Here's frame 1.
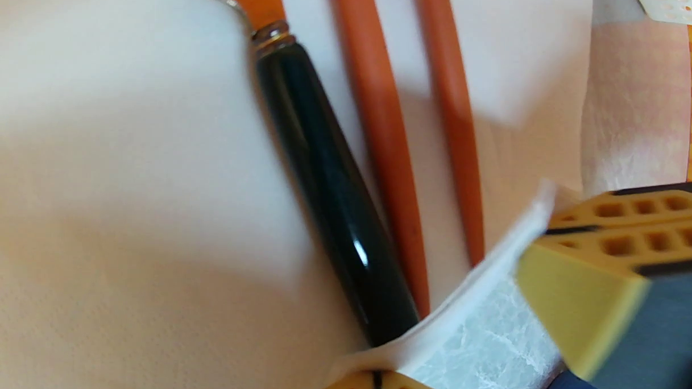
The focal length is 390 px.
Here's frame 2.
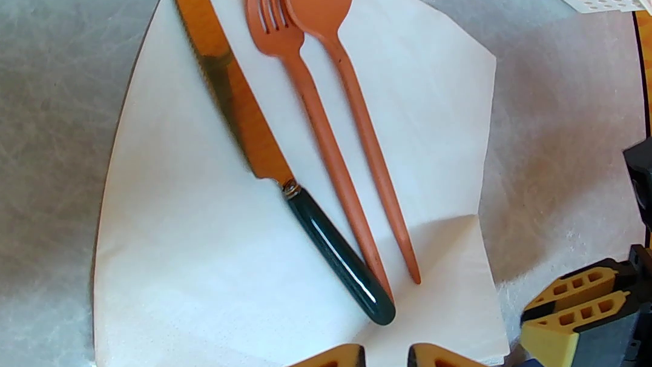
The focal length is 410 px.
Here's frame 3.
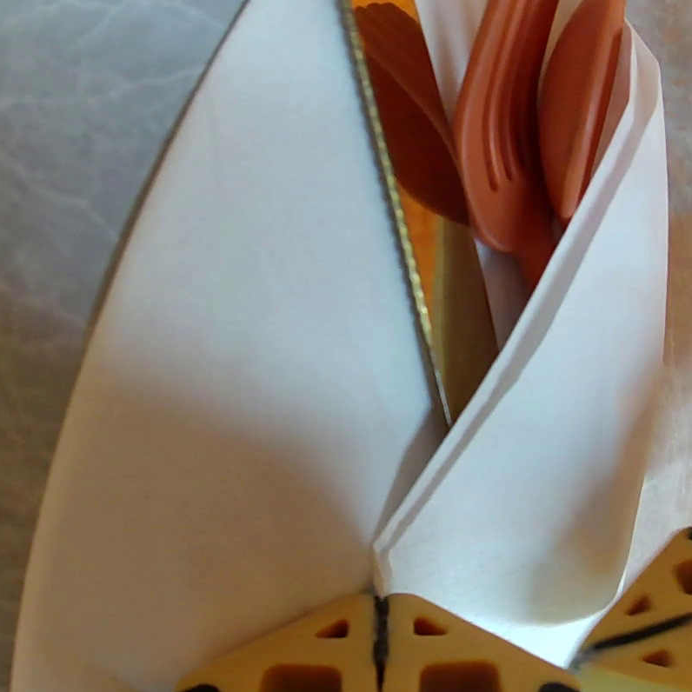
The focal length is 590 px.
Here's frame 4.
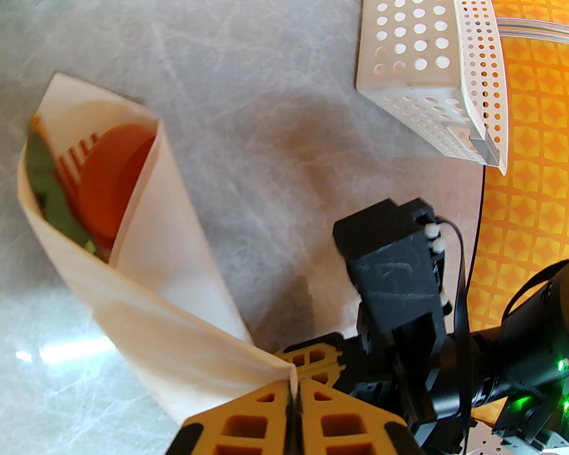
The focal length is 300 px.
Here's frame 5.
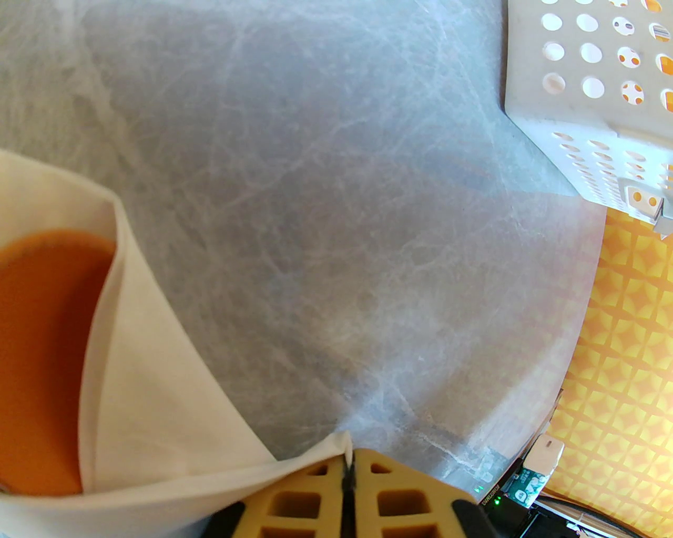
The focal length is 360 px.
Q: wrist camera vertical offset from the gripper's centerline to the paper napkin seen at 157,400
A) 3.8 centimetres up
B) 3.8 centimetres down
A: A
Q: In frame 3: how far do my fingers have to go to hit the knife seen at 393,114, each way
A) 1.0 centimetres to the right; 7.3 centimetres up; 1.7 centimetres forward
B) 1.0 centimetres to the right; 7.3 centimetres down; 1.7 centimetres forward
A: A
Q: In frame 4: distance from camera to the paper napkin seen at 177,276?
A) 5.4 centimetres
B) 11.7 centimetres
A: B
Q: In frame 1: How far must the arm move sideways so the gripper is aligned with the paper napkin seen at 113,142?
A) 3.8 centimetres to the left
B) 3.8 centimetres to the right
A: A
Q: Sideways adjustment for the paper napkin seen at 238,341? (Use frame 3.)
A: 0.9 centimetres to the left
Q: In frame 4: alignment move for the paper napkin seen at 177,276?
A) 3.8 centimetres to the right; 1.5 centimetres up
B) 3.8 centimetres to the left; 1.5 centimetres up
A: B
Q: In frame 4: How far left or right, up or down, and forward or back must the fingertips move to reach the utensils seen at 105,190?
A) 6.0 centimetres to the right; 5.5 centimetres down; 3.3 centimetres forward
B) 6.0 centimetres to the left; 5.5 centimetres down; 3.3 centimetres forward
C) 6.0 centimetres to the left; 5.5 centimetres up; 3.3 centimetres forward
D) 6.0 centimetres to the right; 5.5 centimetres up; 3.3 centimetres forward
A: C
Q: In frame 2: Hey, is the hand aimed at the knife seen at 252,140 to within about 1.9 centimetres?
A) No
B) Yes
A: A
